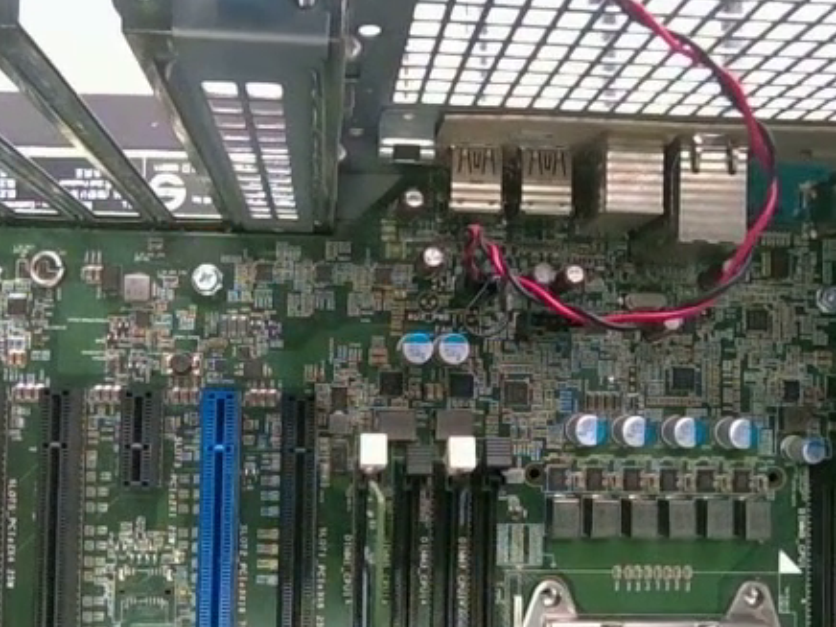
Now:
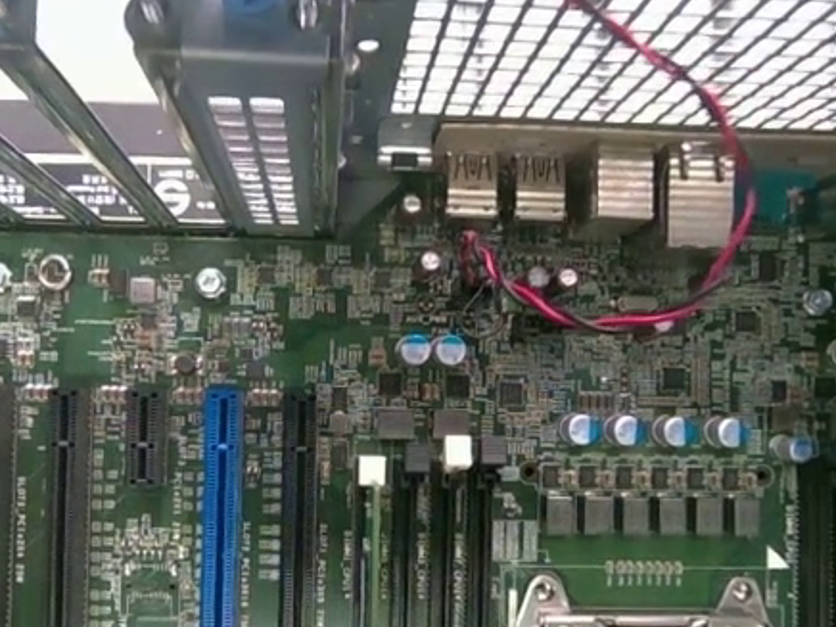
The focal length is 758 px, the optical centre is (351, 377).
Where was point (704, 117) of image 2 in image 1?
[717, 108]
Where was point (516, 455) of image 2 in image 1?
[522, 456]
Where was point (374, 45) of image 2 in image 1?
[376, 29]
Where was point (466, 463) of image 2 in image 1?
[470, 464]
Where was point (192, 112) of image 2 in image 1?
[186, 97]
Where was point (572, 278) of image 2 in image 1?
[579, 275]
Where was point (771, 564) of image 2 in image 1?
[783, 569]
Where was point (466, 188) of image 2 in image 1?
[470, 182]
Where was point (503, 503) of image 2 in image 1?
[508, 506]
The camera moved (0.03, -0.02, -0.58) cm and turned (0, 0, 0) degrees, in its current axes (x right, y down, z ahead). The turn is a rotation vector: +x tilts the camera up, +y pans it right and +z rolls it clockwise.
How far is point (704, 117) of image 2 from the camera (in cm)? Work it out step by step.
Match in image 1: (717, 108)
Lens distortion: small
With the camera's turn undone = (717, 108) rotated by (0, 0, 0) degrees = (717, 108)
Disparity in x = 717 - 704 = 13 px
Pixels from centre = 717 - 351 = 366 px
Depth = (focal length * move right - pixels from centre * move ahead) / disparity = (758 * 0.03 - 366 * (-0.58)) / 13 = (22.74 - (-212.28)) / 13 = 235.02 / 13 = 18.1 cm
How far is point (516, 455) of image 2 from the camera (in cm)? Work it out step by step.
Match in image 1: (522, 456)
Lens distortion: small
With the camera's turn undone = (522, 456) rotated by (0, 0, 0) degrees = (522, 456)
Disparity in x = 522 - 516 = 6 px, too small to triangulate
Depth: about 21.0 cm
